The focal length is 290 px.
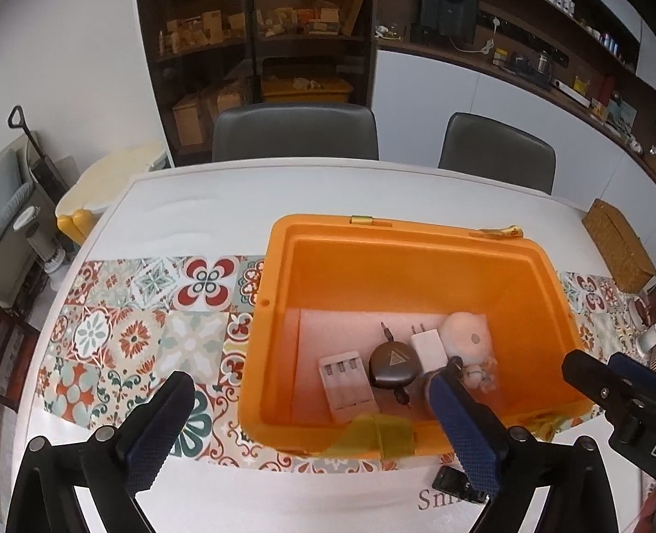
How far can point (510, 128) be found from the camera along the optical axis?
0.59 metres

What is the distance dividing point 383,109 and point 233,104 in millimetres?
620

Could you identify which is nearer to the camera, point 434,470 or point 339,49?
point 434,470

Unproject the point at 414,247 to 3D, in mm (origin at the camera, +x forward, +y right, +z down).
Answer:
(263, 83, -19)

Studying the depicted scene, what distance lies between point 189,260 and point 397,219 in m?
0.35

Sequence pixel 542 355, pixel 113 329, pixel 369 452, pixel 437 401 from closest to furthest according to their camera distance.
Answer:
pixel 437 401, pixel 369 452, pixel 542 355, pixel 113 329

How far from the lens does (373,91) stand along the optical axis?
86.6cm

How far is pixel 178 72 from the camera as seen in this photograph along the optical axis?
2.878 ft

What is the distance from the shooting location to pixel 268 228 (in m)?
0.46

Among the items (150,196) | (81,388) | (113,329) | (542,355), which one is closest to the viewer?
(542,355)

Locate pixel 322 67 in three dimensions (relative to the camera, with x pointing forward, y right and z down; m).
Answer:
(1.164, -0.009, -0.989)

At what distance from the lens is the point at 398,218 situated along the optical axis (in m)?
0.49

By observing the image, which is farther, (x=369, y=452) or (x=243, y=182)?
(x=243, y=182)

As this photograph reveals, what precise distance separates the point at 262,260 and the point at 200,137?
102.7 centimetres

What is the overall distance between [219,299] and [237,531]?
29.5cm

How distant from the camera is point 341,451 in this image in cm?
13.6

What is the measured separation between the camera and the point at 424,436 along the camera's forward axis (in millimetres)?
142

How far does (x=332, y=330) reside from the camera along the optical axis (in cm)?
33.3

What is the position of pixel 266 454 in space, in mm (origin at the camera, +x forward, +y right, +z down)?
(246, -63, 195)

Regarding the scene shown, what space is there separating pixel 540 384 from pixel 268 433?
269 mm

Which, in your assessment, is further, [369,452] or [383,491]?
[383,491]

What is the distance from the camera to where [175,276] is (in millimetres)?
391

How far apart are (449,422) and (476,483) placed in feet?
0.10
